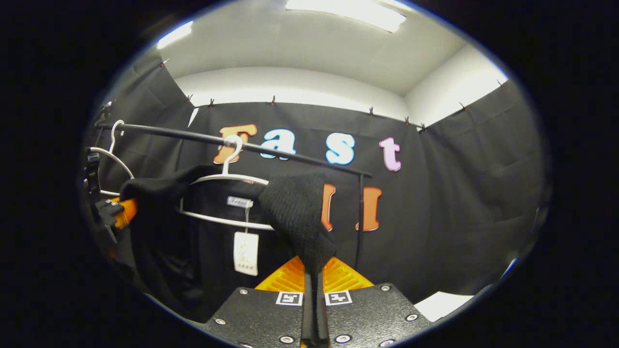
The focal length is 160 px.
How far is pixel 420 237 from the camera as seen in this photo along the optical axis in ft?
2.893

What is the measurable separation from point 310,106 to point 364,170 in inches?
27.82

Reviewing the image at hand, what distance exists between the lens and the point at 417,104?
1769 millimetres

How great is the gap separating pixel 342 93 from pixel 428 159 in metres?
1.287

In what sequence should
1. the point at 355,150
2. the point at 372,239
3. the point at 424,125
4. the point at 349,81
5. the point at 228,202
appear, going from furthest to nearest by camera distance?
the point at 349,81, the point at 424,125, the point at 355,150, the point at 372,239, the point at 228,202

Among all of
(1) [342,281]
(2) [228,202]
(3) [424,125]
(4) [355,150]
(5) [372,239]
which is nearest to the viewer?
(1) [342,281]

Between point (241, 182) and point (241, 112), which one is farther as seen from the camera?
point (241, 112)

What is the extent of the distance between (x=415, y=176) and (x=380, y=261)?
0.752 m

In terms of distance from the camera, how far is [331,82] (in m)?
1.638

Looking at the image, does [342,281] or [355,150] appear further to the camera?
[355,150]

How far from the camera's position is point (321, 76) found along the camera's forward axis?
1650mm

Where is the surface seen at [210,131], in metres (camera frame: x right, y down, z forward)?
(-0.764, -0.402, 0.951)

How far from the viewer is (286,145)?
100.2 centimetres

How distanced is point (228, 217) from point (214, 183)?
0.084 metres

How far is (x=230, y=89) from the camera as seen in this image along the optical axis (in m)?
1.210

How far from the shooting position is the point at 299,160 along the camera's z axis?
390 millimetres

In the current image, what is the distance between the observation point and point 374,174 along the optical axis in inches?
38.35

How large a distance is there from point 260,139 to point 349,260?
1.053 metres

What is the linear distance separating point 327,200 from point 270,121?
0.749 meters

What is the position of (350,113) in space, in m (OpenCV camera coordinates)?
(0.321, -0.584, 1.123)

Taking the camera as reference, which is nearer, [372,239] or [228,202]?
[228,202]

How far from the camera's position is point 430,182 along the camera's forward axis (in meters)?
0.994

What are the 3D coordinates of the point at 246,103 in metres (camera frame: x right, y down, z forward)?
(-0.523, -0.691, 1.052)
